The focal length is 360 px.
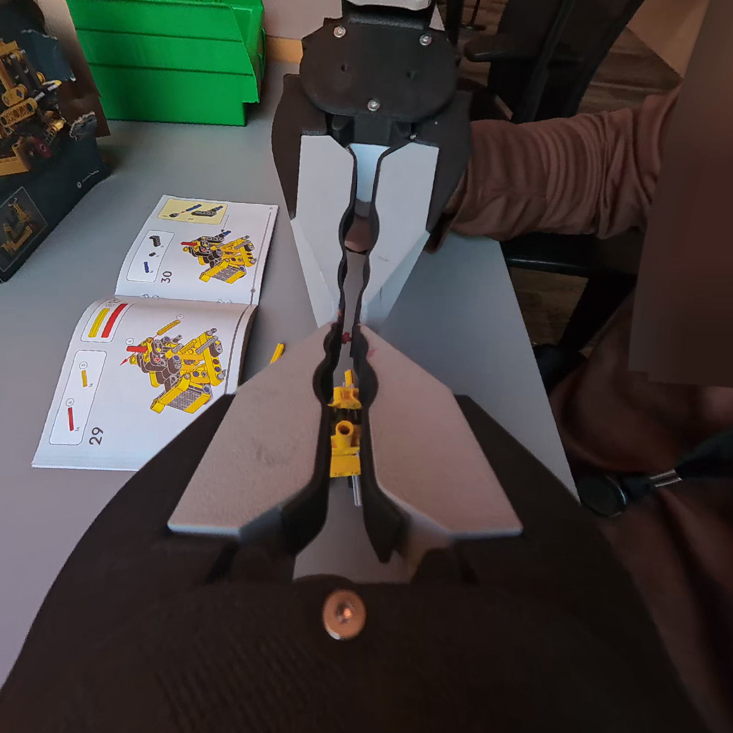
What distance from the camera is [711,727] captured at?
20.2cm

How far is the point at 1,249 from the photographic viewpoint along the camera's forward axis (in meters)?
0.234

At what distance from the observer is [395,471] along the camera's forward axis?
0.248ft

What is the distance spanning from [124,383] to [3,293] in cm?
13.2

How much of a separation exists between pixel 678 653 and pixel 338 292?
0.898 feet

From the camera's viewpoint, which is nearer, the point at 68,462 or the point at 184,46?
the point at 68,462

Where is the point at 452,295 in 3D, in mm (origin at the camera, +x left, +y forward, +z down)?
(-67, 290, -56)

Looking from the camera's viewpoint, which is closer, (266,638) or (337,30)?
(266,638)

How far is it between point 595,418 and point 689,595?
11.8 centimetres

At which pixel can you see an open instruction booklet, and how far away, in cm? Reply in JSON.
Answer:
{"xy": [158, 375], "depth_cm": 20.5}

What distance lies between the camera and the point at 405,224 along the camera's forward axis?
15.9 centimetres

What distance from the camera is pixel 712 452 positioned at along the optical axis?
217 mm

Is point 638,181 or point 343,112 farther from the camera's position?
point 638,181

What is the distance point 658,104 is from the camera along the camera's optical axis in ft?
1.010

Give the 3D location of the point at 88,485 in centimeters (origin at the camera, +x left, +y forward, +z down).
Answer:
(14.5, 18.3, 6.2)

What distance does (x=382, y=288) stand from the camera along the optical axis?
0.508ft

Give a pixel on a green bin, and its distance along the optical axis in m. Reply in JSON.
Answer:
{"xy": [168, 35], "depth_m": 0.310}

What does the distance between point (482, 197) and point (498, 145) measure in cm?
4.0

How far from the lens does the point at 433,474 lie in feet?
0.247
